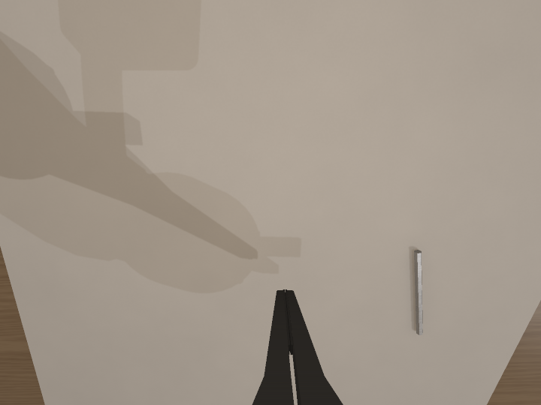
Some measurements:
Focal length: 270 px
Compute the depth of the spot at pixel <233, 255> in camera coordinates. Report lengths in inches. 5.9 inches
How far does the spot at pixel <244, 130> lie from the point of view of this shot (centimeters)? 12.7 centimeters
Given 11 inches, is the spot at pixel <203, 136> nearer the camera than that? yes
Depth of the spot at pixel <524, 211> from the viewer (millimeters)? 139 millimeters
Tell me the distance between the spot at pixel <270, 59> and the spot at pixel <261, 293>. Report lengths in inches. 4.8 inches
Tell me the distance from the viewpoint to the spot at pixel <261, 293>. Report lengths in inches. 6.2 inches
